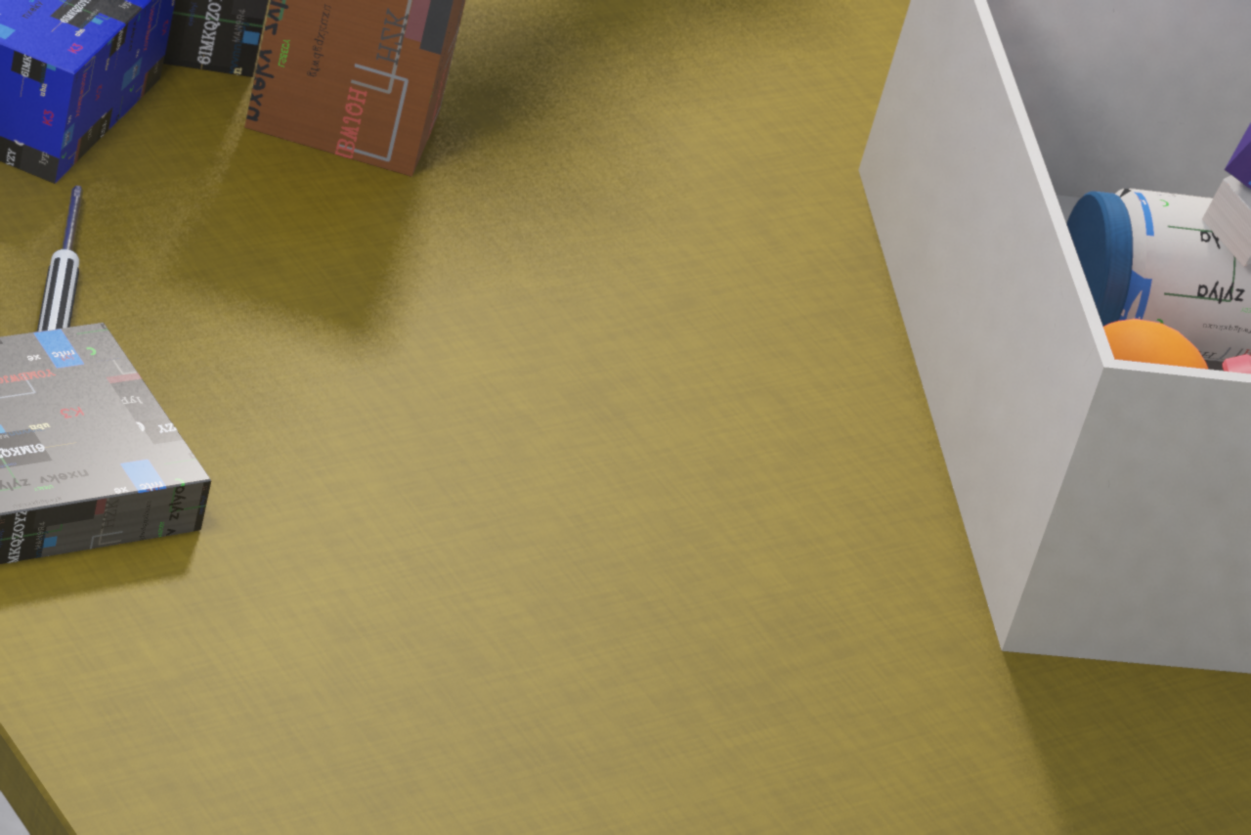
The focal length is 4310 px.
What distance is there between the screwdriver located at (63, 274) and the jar located at (1163, 268), in m? Number only.
0.56

Can you tell how far the jar located at (1163, 268) is from the camera, in m? Number only.
2.21

Checking: how far is the screwdriver located at (63, 274) from my camera right now, in m? Number only.
2.09

Under 1 metre from the camera, the spot at (909, 131)?
no

What's the distance from my viewpoint to the spot at (118, 585), in m? Number only.
1.93

From where this photo was taken, how far away is the spot at (175, 534), in m? Number only.
1.97

What's the depth to the spot at (993, 45), in m? Number only.
2.15

Camera-to-spot at (1191, 145) range, in m? Number only.
2.36

